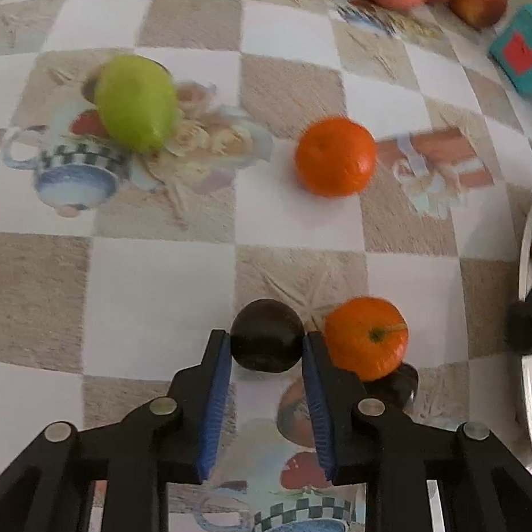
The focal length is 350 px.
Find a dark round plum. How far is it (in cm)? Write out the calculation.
Position in the image: (267, 331)
Opposite edges: (262, 371), (271, 299)
Size in pixels = √((271 − 262)² + (371 − 299)²) = 73 px
True size ≈ 2.8 cm
Depth = focal length × true size / size in pixels = 350 × 2.8 / 73 = 13.4 cm
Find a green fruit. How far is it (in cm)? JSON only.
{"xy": [134, 92], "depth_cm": 13.5}
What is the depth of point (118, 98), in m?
0.14
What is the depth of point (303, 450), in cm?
13.8
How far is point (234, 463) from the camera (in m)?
0.13
